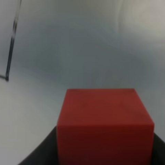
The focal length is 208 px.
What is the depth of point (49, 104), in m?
0.20
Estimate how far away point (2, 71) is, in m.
0.19
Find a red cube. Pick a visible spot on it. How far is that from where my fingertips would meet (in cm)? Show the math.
Where the fingertips would meet: pixel (102, 134), depth ≈ 12.4 cm
Red cube: pixel (105, 120), depth ≈ 8.8 cm
Forward = object depth - fingertip depth = 8.8 - 12.4 = -3.6 cm
Right of the fingertips ≈ 0.0 cm
Down from the fingertips ≈ -1.5 cm
Straight-line distance = √(forward² + right² + down²) = √((-3.6)² + 0.0² + (-1.5)²) = 3.9 cm
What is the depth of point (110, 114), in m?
0.09
